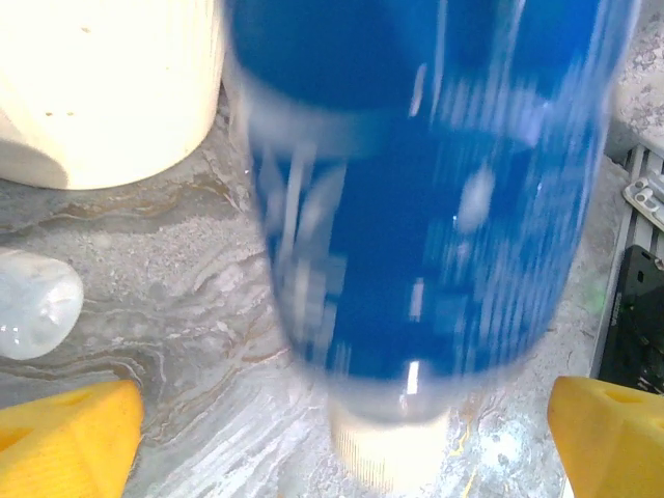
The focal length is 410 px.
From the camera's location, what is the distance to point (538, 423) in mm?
313

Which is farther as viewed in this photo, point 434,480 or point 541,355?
point 541,355

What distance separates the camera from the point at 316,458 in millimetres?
258

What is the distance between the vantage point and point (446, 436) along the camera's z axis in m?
0.288

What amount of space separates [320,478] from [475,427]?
0.122 m

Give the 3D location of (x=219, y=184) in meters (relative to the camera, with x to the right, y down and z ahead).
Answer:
(-0.099, -0.055, 0.341)

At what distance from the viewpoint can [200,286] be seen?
0.293 meters

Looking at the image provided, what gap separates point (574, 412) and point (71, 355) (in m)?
0.271

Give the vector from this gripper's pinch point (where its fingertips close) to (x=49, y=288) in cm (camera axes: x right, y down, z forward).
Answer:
(-14.8, -1.5, 11.3)

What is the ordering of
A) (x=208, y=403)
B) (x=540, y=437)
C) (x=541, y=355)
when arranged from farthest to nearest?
(x=541, y=355), (x=540, y=437), (x=208, y=403)

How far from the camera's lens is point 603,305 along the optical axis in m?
0.396

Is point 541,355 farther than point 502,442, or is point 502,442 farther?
point 541,355

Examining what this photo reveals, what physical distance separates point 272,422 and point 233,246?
13.2cm

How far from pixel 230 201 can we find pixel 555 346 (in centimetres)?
30.6

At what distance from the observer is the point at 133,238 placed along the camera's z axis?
297mm

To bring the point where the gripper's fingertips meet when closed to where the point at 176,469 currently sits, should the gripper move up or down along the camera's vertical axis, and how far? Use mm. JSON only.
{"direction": "down", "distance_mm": 93}

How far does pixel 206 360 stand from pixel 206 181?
0.492ft

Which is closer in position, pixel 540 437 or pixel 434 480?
pixel 434 480

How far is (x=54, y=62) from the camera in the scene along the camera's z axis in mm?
207

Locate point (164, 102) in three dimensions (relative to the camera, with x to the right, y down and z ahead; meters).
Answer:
(-0.115, -0.099, 0.270)

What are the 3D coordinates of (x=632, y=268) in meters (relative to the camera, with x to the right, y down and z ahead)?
(0.309, 0.019, 0.422)

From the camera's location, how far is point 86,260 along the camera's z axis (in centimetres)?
27.9

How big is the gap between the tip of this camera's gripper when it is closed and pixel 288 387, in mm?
194

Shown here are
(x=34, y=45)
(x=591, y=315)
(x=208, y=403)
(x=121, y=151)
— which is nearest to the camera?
(x=34, y=45)

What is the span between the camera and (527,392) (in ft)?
1.062

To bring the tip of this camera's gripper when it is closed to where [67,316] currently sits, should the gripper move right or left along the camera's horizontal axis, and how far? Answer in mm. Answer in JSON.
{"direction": "left", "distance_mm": 145}

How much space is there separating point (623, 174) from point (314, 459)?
20.54 inches
